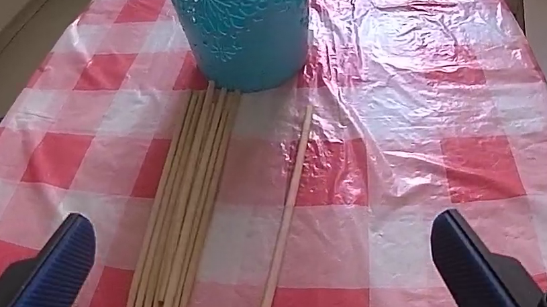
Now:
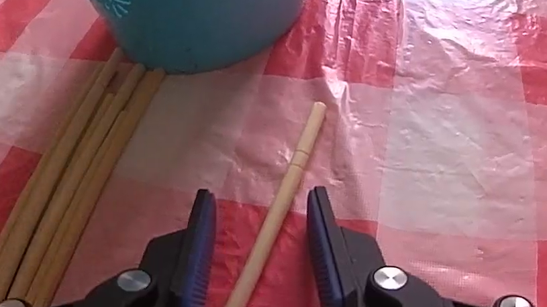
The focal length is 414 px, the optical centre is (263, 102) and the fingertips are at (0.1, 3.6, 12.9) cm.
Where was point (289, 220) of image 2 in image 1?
[327, 144]
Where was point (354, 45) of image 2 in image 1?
[339, 70]
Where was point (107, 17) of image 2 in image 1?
[211, 63]
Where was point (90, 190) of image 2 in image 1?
[220, 148]
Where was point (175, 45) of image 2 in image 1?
[253, 75]
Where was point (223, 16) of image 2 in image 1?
[278, 59]
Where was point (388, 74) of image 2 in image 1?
[358, 81]
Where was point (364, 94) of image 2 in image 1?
[348, 91]
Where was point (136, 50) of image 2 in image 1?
[228, 80]
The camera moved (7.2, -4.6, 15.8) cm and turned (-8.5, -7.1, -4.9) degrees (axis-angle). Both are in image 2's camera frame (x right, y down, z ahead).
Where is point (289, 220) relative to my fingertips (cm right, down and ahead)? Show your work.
In image 1: (327, 144)
Lens distortion: small
Corrected for the turn = (327, 144) rotated by (8.5, 7.1, 4.9) degrees = (379, 90)
Disparity in y = 90 - 220 = -130 px
Pixels from centre = 90 - 102 = -12 px
Depth = (focal length * move down - pixels from centre * move ahead) / disparity = (414 * (-4.6) - (-12) * 15.8) / (-130) = (-1904.4 - (-189.6)) / (-130) = -1714.8 / (-130) = 13.2 cm
Right of the camera = (x - centre x) * depth / focal length = (289 - 263) * 13.2 / 414 = 0.8 cm
Down from the camera = (y - centre y) * depth / focal length = (220 - 102) * 13.2 / 414 = 3.8 cm
Offset = (right, down, depth) - fingertips = (0.8, 3.8, 13.2) - (0.1, 3.6, 12.9) = (0.7, 0.2, 0.3) cm
Would the fingertips close on that exact spot? yes
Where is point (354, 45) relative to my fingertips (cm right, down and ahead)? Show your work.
In image 1: (339, 70)
Lens distortion: small
Corrected for the turn = (339, 70) rotated by (8.5, 7.1, 4.9) degrees = (401, 14)
Disparity in x = 401 - 354 = 47 px
Pixels from centre = 401 - 263 = 138 px
Depth = (focal length * move right - pixels from centre * move ahead) / disparity = (414 * 7.2 - 138 * 15.8) / 47 = (2980.8 - 2180.4) / 47 = 800.4 / 47 = 17.0 cm
Right of the camera = (x - centre x) * depth / focal length = (354 - 263) * 17.0 / 414 = 3.7 cm
Down from the camera = (y - centre y) * depth / focal length = (45 - 102) * 17.0 / 414 = -2.3 cm
Offset = (right, down, depth) - fingertips = (3.7, -2.3, 17.0) - (0.1, 3.6, 12.9) = (3.6, -5.9, 4.1) cm
Would the fingertips close on that exact spot? no
